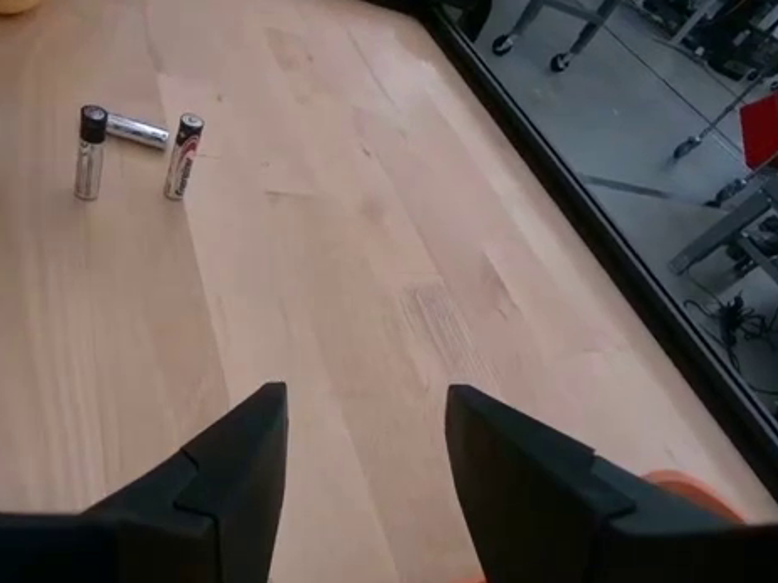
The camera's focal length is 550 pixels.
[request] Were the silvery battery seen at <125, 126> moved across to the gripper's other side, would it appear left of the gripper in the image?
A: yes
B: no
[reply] B
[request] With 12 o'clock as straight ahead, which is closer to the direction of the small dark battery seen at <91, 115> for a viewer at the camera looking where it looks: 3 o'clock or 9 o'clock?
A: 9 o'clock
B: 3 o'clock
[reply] A
